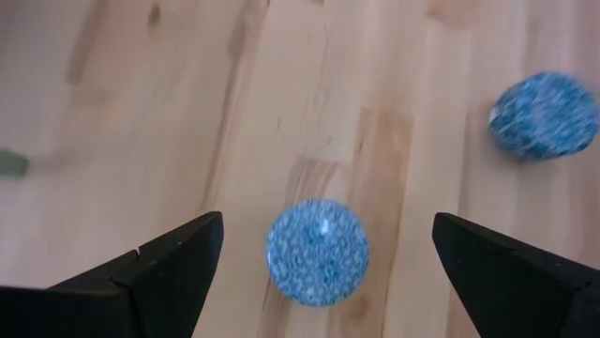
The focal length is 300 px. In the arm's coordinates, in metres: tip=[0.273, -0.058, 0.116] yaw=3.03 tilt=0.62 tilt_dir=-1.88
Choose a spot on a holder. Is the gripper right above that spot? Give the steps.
Holder: pixel (318, 253)
Where the gripper would land: (302, 235)
Error right in the picture ≈ 0.009 m
Error up in the picture ≈ -0.010 m
Picture right, in the arm's axes = (cos(yaw), sin(yaw)) = (cos(3.03), sin(3.03)) = (-0.994, 0.111)
Picture up, in the arm's axes = (-sin(yaw), cos(yaw)) = (-0.111, -0.994)
Move = error right × picture right + error up × picture up = 0.009 × (-0.994, 0.111) + (-0.010) × (-0.111, -0.994) = (-0.008, 0.011) m
Target = tip + move = (0.273, -0.058) + (-0.008, 0.011) = (0.265, -0.047) m
Length of the move = √((-0.008)² + 0.011²) = 0.014 m
Lined up (within 0.02 m)? 0.014 < 0.02, so yes
